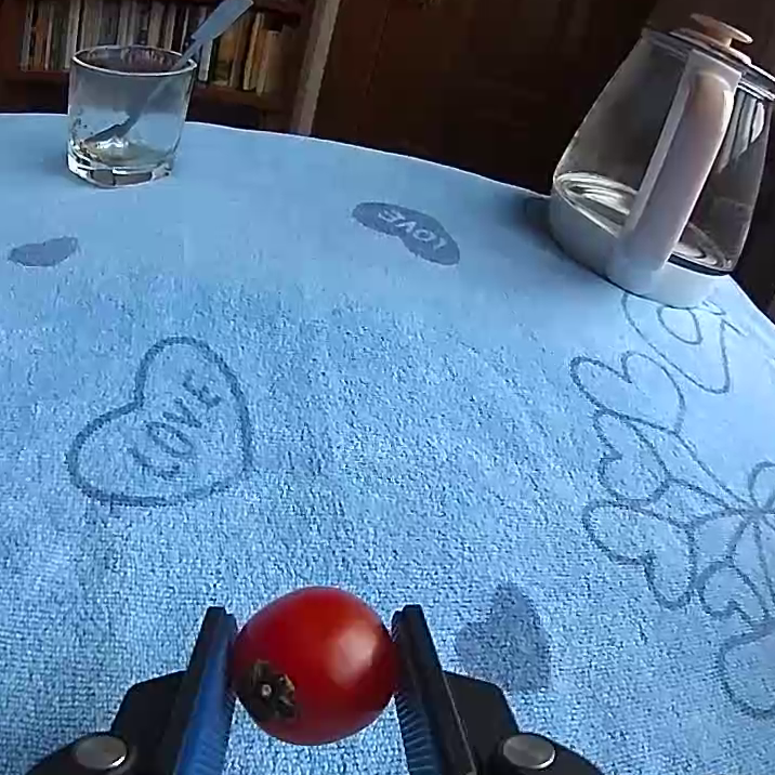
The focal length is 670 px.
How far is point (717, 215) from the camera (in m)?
0.375
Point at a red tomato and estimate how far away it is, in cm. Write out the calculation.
Location: (311, 661)
Opposite edges: (247, 709), (381, 623)
Apparent size = √((381 - 247)² + (709 - 623)²) = 159 px
Real size ≈ 2.7 cm
Distance from the camera = focal length · real size / apparent size = 670 · 2.7 / 159 = 11.4 cm
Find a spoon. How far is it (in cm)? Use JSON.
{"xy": [233, 8], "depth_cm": 28.8}
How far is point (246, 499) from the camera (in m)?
0.200
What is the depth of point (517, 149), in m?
1.689
